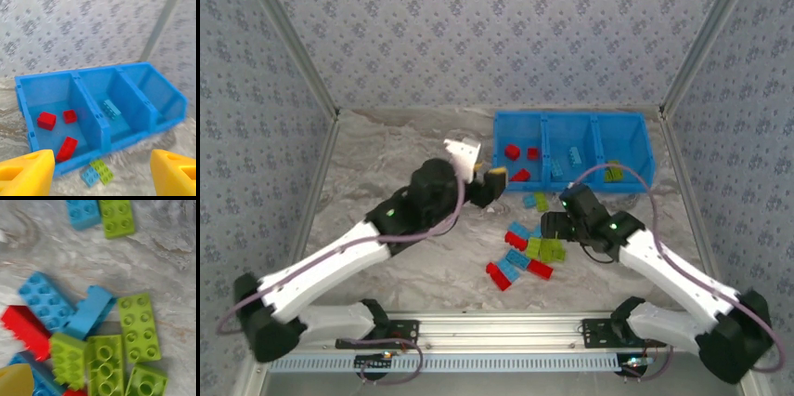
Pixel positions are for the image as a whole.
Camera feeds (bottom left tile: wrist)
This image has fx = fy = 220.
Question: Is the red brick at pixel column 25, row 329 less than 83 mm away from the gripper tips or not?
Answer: No

